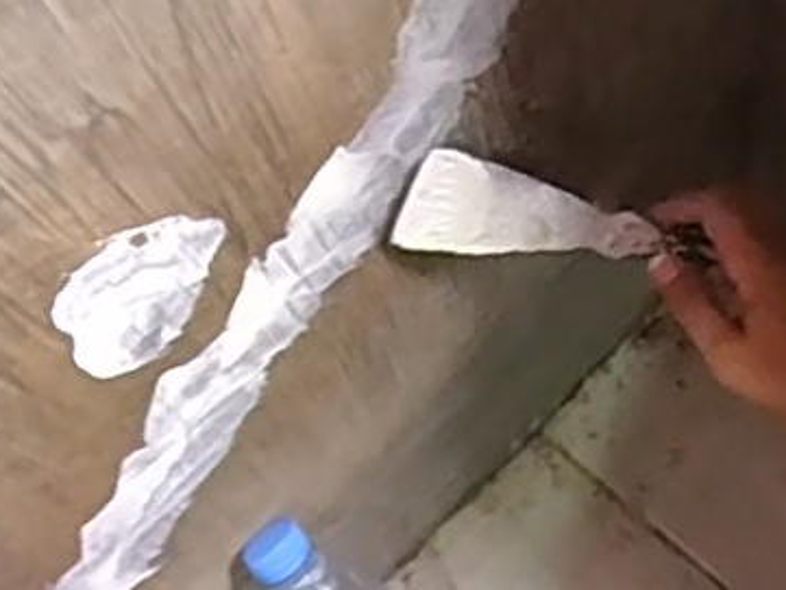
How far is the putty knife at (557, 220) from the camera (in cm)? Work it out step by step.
Edges: (395, 216), (709, 246)
Actual size parallel to the image plane ≈ 15.1 cm
Size in the image = √((709 − 395)² + (246 − 216)²) = 315 px
Focal length ≈ 1230 px
Distance from the camera = focal length × actual size ÷ size in the image = 1230 × 15.1 ÷ 315 = 59.0 cm
